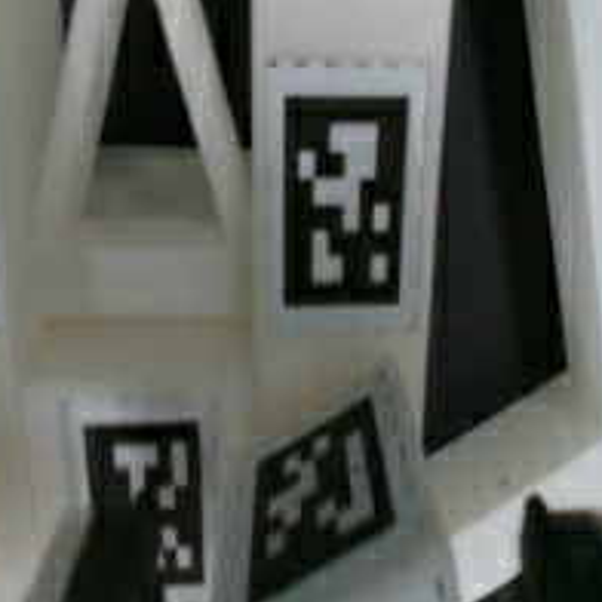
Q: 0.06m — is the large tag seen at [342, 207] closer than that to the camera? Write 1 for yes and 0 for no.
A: 0
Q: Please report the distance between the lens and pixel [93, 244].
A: 9cm.
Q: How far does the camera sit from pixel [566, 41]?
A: 15cm.
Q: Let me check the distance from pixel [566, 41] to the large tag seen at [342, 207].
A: 11cm.
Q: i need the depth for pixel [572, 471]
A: 18cm.
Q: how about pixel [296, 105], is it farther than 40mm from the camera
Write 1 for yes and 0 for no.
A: 1
